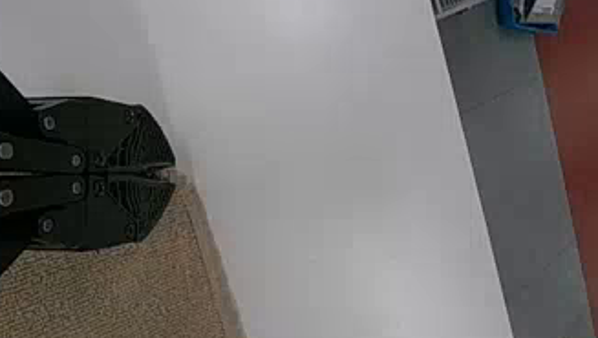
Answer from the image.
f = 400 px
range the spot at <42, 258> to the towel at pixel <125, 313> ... 0.045 metres.
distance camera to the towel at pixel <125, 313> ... 0.190 metres.
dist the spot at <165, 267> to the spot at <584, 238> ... 2.241 metres.
